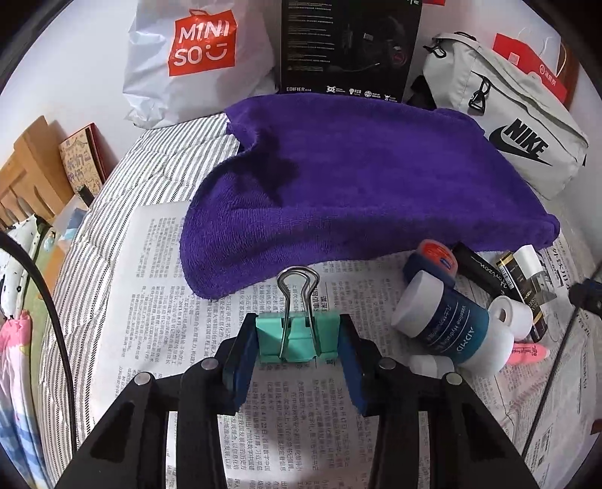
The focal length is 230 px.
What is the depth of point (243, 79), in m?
0.238
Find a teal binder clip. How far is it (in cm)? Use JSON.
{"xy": [306, 335], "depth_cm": 10.8}
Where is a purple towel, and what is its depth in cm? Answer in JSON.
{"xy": [331, 177], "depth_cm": 18.6}
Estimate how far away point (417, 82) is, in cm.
31.8
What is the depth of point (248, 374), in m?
0.084
